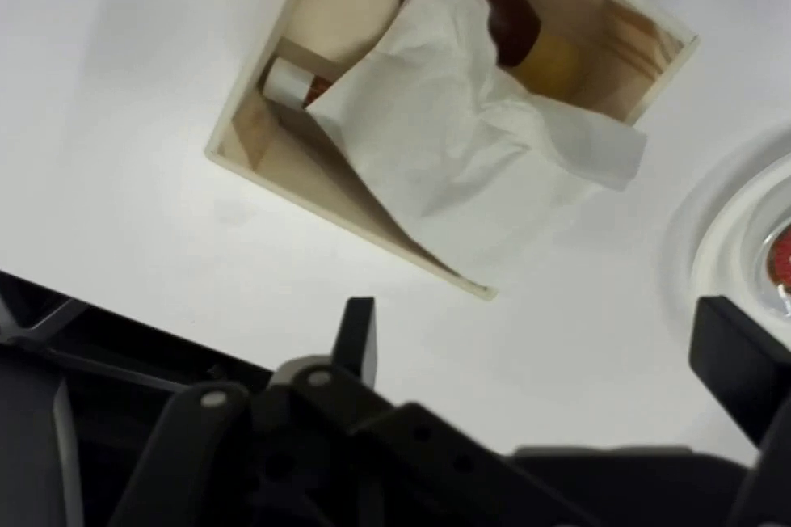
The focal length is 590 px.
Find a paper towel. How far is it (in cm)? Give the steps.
Pixel: (480, 158)
Endpoints: (379, 40), (559, 219)
Apparent size = sqrt((559 - 379)^2 + (219 - 40)^2) = 254 px
Physical size ≈ 10.8 cm
Depth = focal length * physical size / apparent size = 590 * 10.8 / 254 = 25.1 cm
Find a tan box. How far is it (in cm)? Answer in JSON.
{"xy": [271, 145], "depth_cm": 24.9}
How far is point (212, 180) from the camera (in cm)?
29.1
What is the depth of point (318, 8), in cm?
25.5
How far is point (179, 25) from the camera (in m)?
0.256
